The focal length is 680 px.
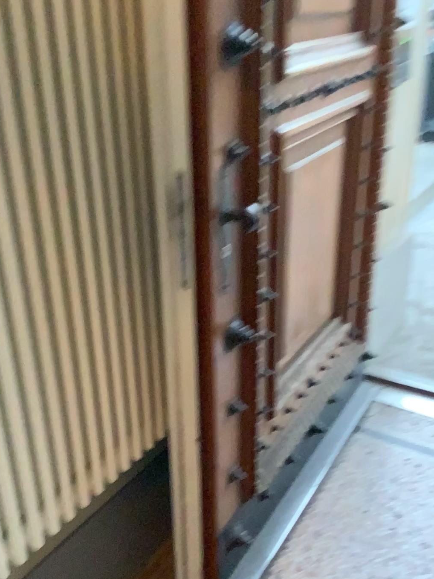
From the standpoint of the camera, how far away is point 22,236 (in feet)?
3.83

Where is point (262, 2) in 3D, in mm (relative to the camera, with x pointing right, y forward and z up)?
(81, 1220, 506)

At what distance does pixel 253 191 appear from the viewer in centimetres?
147

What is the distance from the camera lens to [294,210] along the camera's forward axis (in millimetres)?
1829

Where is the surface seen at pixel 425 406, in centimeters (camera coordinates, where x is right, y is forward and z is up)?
(82, 262, -46)

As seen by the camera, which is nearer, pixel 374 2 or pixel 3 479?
pixel 3 479

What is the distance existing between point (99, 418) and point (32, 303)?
39 cm

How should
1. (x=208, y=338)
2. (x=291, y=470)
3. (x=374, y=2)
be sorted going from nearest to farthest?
1. (x=208, y=338)
2. (x=291, y=470)
3. (x=374, y=2)

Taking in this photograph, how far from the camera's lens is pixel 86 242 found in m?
1.32

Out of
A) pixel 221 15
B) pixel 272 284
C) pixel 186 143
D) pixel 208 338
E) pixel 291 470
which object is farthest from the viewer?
pixel 291 470

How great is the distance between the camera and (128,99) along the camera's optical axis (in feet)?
3.96

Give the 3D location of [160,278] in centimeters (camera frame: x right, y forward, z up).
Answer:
(-11, 135, 2)

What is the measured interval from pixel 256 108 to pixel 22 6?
44cm

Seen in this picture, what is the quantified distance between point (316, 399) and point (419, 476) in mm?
423

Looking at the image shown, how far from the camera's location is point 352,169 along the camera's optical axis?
237 centimetres

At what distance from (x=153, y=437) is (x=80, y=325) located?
1.64ft

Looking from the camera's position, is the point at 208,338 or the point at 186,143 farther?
the point at 208,338

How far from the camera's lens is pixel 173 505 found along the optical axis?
1564 mm

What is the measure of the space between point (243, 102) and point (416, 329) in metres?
2.30

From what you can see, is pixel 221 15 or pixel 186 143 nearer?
pixel 221 15

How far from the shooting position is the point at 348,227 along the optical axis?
243 cm

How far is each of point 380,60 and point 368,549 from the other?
1.78m

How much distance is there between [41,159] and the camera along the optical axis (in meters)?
1.17
